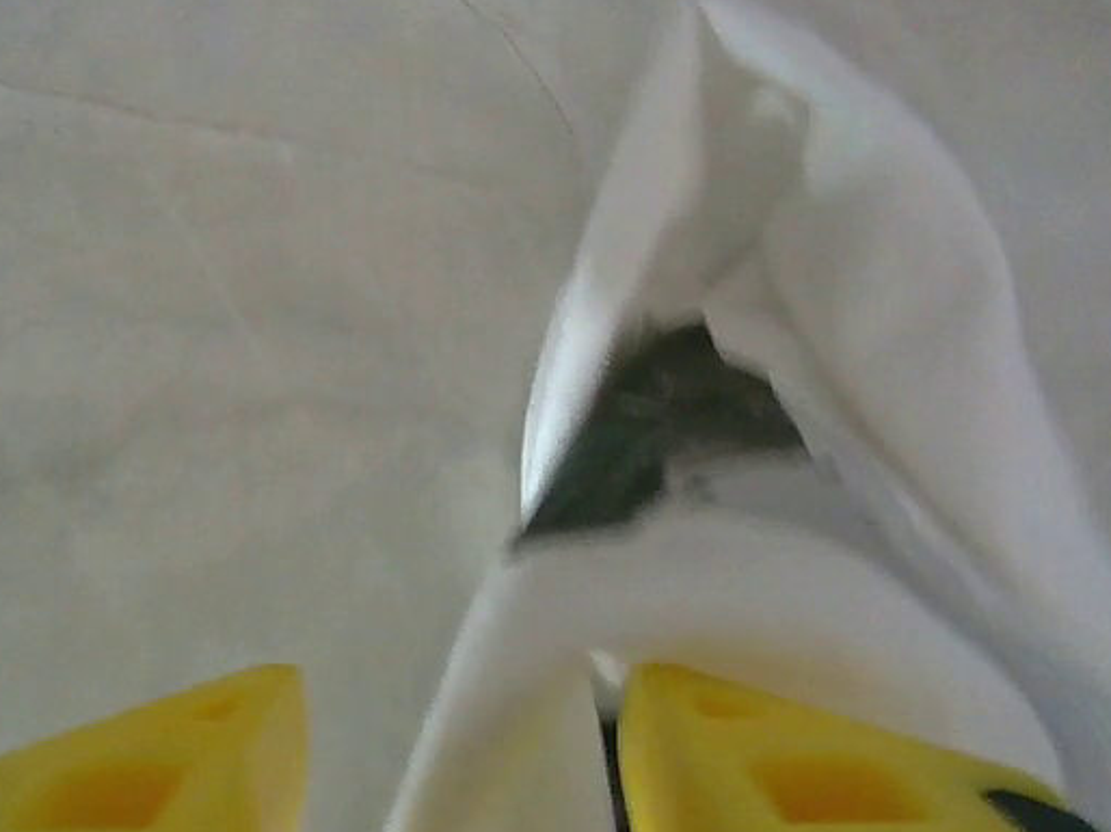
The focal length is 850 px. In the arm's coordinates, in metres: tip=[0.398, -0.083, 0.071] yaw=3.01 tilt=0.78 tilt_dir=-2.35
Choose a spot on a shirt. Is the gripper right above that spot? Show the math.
Shirt: pixel (794, 301)
Going straight down, the gripper lands at: (301, 647)
Gap right in the picture ≈ 0.110 m
Gap up in the picture ≈ 0.067 m
Picture right, in the arm's axes = (cos(yaw), sin(yaw)) = (cos(3.01), sin(3.01)) = (-0.991, 0.131)
Picture up, in the arm's axes = (-sin(yaw), cos(yaw)) = (-0.131, -0.991)
Move = gap right · picture right + gap up · picture up = 0.110 · (-0.991, 0.131) + 0.067 · (-0.131, -0.991) = (-0.118, -0.052) m
Goal = tip + move = (0.398, -0.083) + (-0.118, -0.052) = (0.280, -0.135) m
Length of the move = √((-0.118)² + (-0.052)²) = 0.129 m
Lined up (within 0.02 m)? 0.129 ≥ 0.02, so no
